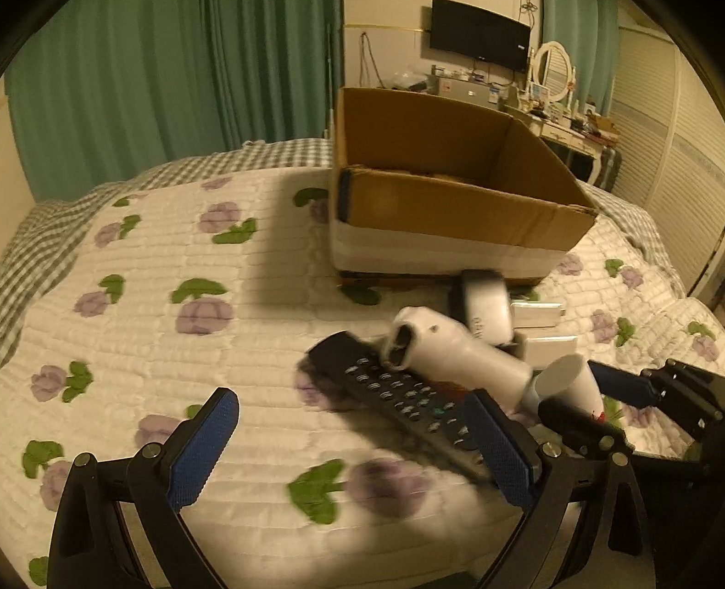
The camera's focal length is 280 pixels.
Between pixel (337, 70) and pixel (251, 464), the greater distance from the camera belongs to pixel (337, 70).
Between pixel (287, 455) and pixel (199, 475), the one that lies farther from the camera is pixel (287, 455).
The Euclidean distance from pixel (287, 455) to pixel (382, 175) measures 17.3 centimeters.
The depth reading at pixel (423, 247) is 19.8 centimeters.
